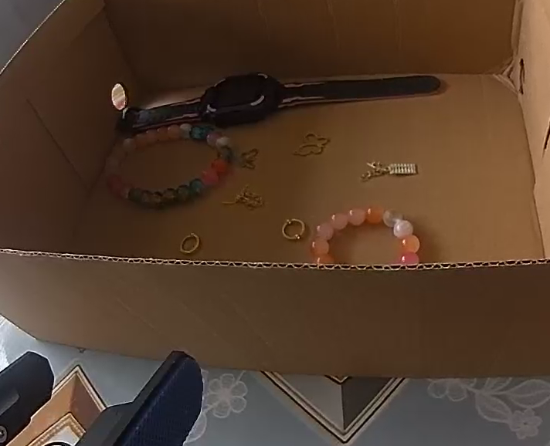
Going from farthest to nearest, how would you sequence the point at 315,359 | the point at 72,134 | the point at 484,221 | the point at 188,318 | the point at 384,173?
the point at 72,134
the point at 384,173
the point at 484,221
the point at 315,359
the point at 188,318

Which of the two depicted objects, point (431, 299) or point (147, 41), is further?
point (147, 41)

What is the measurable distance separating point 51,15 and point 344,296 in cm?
26.1

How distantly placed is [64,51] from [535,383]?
0.327m

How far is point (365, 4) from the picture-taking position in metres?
0.269

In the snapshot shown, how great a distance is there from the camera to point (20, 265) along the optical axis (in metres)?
0.154

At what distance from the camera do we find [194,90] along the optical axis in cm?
34.8

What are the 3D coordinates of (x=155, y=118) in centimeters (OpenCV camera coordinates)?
(-8.9, -7.4, 33.4)

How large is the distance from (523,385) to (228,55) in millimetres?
277

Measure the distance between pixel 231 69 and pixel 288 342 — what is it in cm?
22.7

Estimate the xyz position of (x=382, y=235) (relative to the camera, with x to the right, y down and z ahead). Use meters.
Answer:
(0.055, 0.006, 0.238)

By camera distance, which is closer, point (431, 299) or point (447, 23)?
point (431, 299)

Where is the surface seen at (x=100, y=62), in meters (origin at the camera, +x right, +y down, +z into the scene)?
(-0.131, -0.112, 0.314)

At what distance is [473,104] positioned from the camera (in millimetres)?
276

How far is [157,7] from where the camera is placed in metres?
0.299

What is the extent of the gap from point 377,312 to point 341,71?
223 millimetres

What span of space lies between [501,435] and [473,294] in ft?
0.312

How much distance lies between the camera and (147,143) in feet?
1.070

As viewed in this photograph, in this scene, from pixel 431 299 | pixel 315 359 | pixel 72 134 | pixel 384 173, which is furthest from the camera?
pixel 72 134

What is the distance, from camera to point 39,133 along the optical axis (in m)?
0.264

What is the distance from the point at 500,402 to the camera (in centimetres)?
17.5

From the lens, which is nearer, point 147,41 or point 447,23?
point 447,23

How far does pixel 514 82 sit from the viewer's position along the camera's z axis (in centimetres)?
27.7
